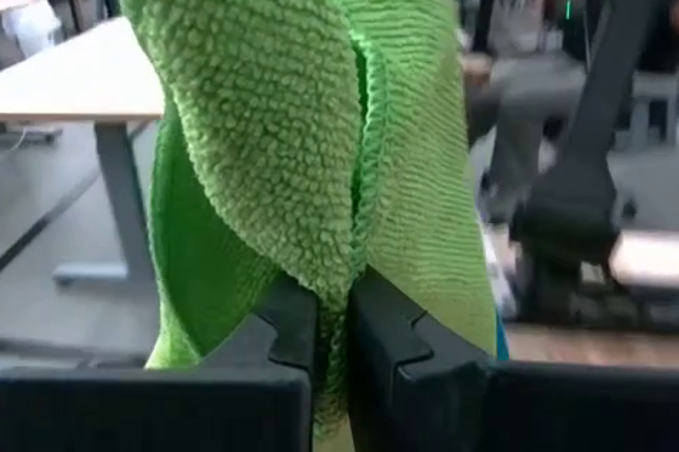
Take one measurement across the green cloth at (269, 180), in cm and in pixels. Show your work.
True span ≈ 8.4 cm
Edges: (153, 191), (466, 162)
Span in the image = √((466 − 153)² + (191 − 162)²) = 314 px
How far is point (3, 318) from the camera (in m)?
1.744
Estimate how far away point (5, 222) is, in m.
2.338
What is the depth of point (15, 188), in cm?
265.2
